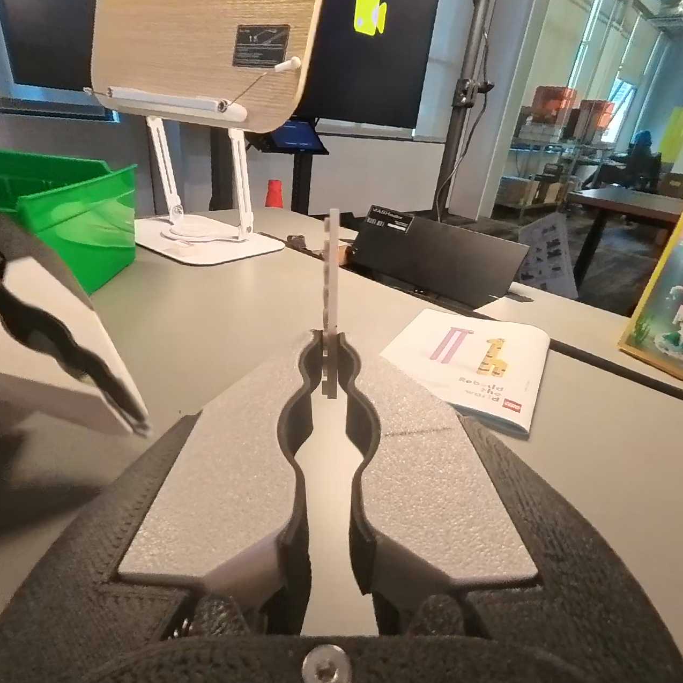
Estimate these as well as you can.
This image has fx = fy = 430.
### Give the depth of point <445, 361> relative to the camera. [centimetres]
~36.2 centimetres.

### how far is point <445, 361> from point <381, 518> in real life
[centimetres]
~30.2 centimetres.

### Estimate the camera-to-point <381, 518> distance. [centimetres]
~7.1 centimetres.

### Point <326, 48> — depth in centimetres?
~175.3 centimetres.

